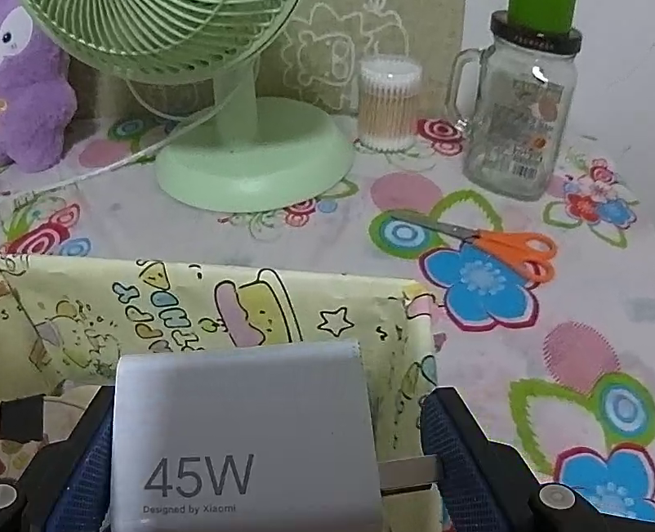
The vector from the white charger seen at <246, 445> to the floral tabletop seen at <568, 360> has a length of 24.1 cm.
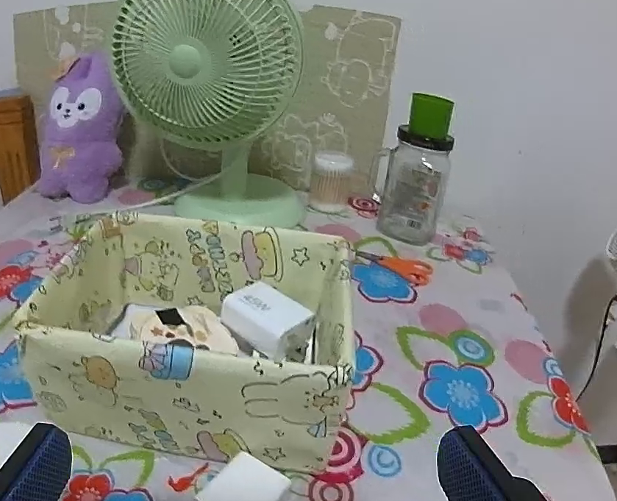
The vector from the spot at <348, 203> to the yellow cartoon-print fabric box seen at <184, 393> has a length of 48.1 cm.
